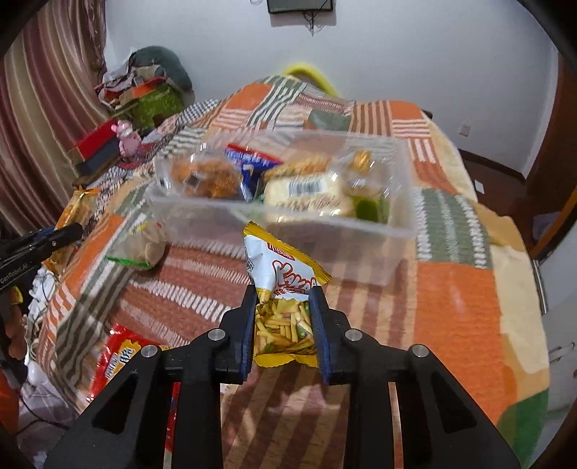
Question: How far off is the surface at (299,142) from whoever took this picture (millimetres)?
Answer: The camera is 262 mm from the surface at (299,142).

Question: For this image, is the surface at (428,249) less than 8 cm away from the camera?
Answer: No

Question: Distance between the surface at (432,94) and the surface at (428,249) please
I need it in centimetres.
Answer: Around 156.6 cm, point to point.

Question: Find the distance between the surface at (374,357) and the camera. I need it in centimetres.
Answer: 6.3 cm.

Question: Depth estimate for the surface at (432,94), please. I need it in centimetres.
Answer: Looks like 101.2 cm.

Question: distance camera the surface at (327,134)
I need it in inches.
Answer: Close to 9.5 in.

